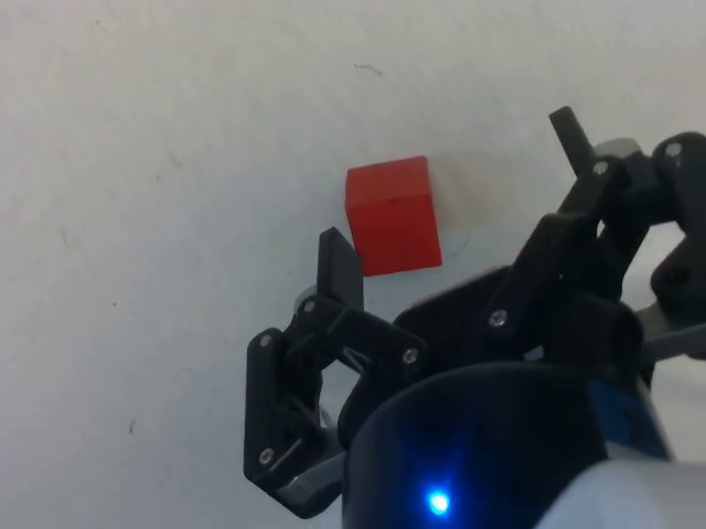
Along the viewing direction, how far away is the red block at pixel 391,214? about 37.3 cm
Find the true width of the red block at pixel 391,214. about 4.9 cm
